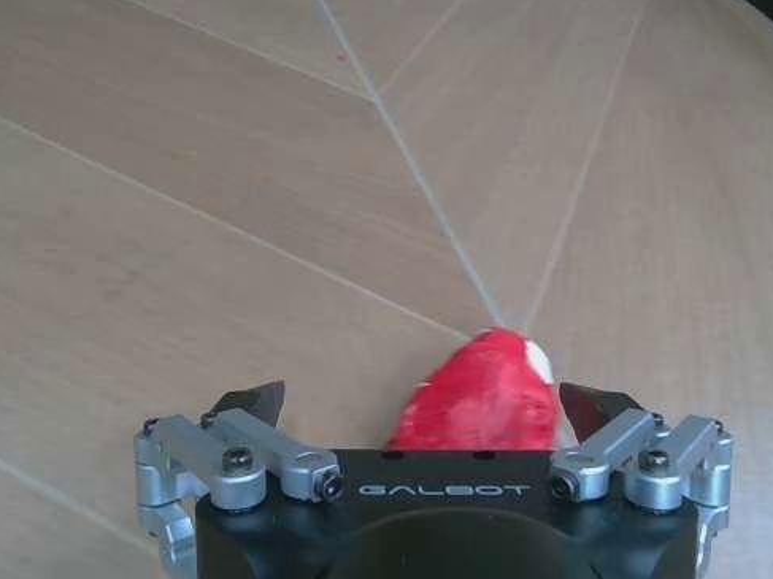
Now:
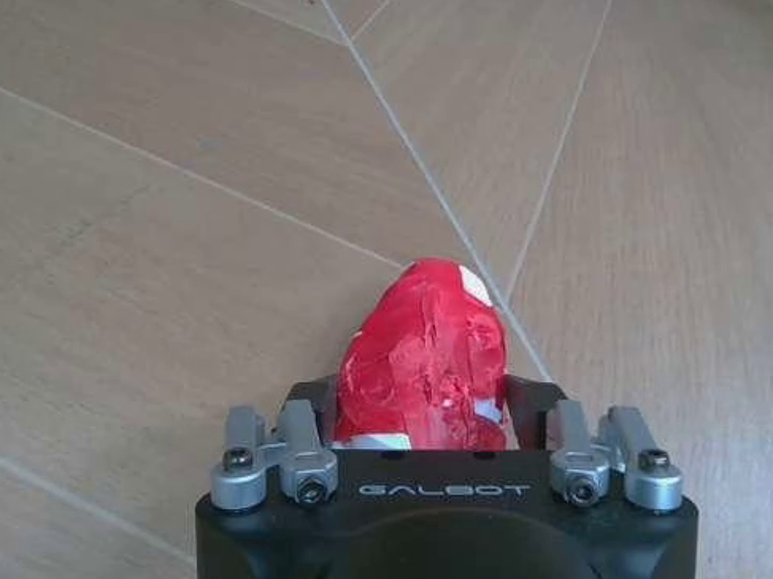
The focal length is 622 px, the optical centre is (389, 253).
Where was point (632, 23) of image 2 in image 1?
[647, 74]
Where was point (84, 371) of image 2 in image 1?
[133, 415]
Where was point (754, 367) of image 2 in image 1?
[757, 418]
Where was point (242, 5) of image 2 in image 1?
[276, 61]
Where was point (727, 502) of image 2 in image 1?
[728, 550]
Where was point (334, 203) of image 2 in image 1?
[360, 256]
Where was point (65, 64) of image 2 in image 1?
[115, 120]
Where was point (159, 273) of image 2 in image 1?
[200, 322]
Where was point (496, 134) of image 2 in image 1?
[513, 187]
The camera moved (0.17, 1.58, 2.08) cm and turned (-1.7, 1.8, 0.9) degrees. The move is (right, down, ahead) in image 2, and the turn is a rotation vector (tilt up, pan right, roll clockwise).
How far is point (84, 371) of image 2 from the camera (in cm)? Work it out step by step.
Match in image 1: (133, 415)
Lens distortion: small
Without the rotation = (133, 415) rotated by (1.7, -1.8, -0.9) degrees = (114, 402)
Disparity in y = 402 - 371 = 31 px
Pixels from centre = 402 - 253 = 149 px
Depth = (focal length * move down - pixels from centre * move ahead) / disparity = (622 * 1.58 - 149 * 2.08) / 31 = (982.76 - 309.92) / 31 = 672.84 / 31 = 21.7 cm
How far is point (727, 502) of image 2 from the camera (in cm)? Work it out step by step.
Match in image 1: (728, 550)
Lens distortion: small
Without the rotation = (728, 550) rotated by (1.7, -1.8, -0.9) degrees = (703, 518)
Disparity in x = 703 - 727 = -24 px
Pixels from centre = 703 - 389 = 314 px
Depth = (focal length * move right - pixels from centre * move ahead) / disparity = (622 * 0.17 - 314 * 2.08) / (-24) = (105.74 - 653.12) / (-24) = -547.38 / (-24) = 22.8 cm
